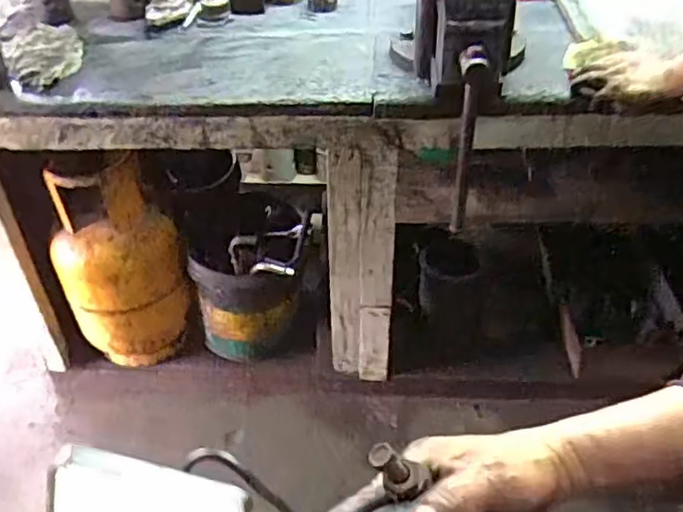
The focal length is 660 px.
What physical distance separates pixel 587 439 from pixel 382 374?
48.58 inches

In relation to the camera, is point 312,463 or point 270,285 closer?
point 270,285

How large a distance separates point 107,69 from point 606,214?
114.5 centimetres

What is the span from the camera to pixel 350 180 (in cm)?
129.7

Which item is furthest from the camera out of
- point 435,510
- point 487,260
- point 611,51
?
point 487,260

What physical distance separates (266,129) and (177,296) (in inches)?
22.88

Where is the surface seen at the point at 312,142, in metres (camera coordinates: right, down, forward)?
(-0.056, -0.213, 1.224)

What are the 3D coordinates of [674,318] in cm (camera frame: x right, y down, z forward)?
(78.8, 14.7, 160.5)

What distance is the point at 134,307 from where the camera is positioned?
4.936 feet

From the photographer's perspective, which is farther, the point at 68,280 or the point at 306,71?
the point at 68,280

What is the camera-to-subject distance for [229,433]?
5.350 ft

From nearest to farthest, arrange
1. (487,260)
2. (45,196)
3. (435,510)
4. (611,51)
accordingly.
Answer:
(435,510), (611,51), (45,196), (487,260)

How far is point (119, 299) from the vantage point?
147.8 cm

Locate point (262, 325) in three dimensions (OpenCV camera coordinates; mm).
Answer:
(-193, 166, 1564)

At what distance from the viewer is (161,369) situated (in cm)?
167.0

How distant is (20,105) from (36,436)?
83.5 centimetres

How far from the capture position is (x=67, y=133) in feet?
4.067

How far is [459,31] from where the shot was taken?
1014 mm

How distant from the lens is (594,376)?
1.600 meters

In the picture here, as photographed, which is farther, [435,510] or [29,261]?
[29,261]

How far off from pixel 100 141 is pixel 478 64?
2.355 feet

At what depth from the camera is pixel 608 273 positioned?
1595 millimetres

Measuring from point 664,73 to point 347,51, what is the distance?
1.958ft
